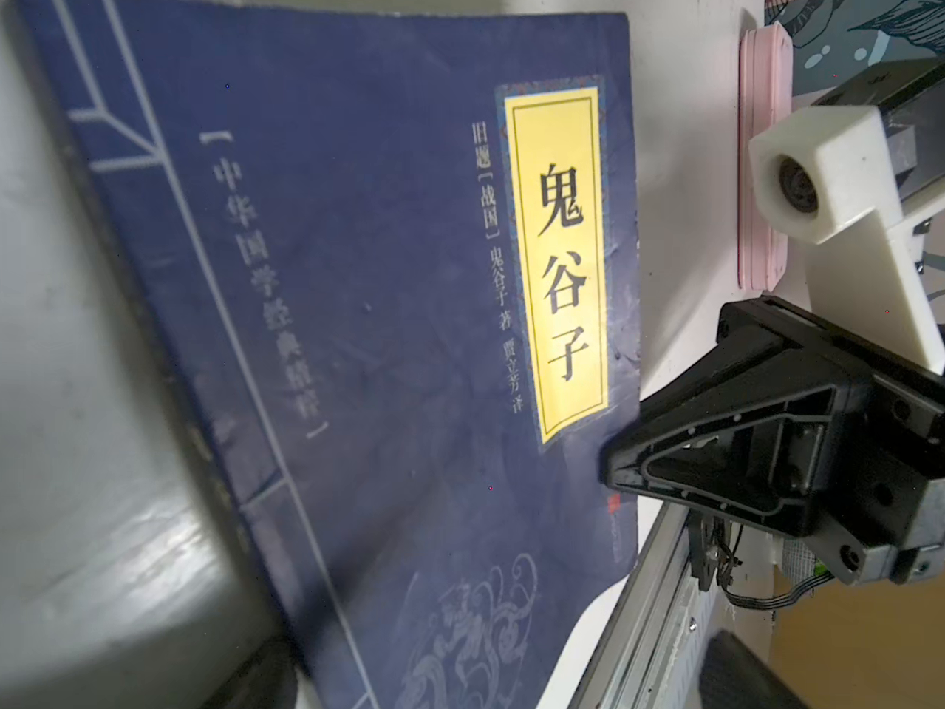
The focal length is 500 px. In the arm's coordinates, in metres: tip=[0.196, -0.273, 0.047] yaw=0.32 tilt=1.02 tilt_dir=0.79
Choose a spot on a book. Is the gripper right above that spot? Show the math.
Book: pixel (358, 188)
Spot straight below the gripper: (391, 615)
Gap right in the image ≈ -0.012 m
Gap up in the image ≈ 0.082 m
Image right, in the arm's axes = (cos(yaw), sin(yaw)) = (cos(0.32), sin(0.32)) = (0.949, 0.315)
Image up, in the arm's axes = (-sin(yaw), cos(yaw)) = (-0.315, 0.949)
Move = gap right × image right + gap up × image up = -0.012 × (0.949, 0.315) + 0.082 × (-0.315, 0.949) = (-0.037, 0.074) m
Goal = tip + move = (0.196, -0.273) + (-0.037, 0.074) = (0.159, -0.199) m
Length of the move = √((-0.037)² + 0.074²) = 0.083 m
Lined up (within 0.02 m)? 0.083 ≥ 0.02, so no
